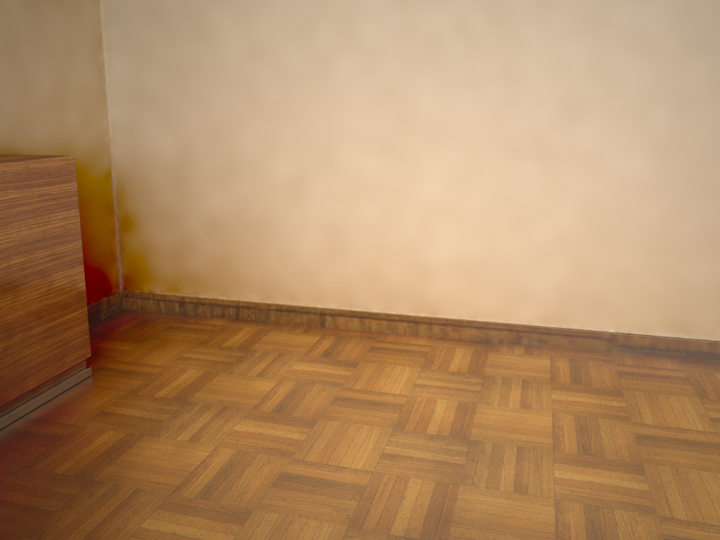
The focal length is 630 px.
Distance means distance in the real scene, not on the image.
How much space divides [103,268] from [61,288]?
0.92m

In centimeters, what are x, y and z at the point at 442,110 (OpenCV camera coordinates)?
(37, -71, 274)

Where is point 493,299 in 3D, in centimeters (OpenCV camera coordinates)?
(61, 13, 289)

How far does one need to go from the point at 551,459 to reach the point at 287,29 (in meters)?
2.10

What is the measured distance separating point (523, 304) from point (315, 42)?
152 cm

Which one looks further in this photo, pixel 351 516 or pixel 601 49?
pixel 601 49

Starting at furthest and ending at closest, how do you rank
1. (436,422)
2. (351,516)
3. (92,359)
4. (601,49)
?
(92,359) > (601,49) > (436,422) > (351,516)

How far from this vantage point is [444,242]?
9.47ft

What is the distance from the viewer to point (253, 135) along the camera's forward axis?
3010 millimetres

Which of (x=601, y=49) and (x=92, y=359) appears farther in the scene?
(x=92, y=359)

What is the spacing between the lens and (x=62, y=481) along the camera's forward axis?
6.24 ft

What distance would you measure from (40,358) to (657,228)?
2.47 metres

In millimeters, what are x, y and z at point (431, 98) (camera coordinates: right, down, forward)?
(317, -758, 2738)

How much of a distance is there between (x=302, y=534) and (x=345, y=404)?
72 centimetres

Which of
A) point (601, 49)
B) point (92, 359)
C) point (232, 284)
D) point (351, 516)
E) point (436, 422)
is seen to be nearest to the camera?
point (351, 516)

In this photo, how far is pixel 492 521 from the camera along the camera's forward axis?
5.63 ft

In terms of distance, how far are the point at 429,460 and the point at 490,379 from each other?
2.14 feet

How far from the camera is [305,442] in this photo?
2104 millimetres

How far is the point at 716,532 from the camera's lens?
167cm

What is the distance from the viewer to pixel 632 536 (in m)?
1.66

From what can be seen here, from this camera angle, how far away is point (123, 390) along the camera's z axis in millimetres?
2484

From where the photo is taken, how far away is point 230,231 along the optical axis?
317 centimetres

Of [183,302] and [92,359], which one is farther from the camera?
[183,302]
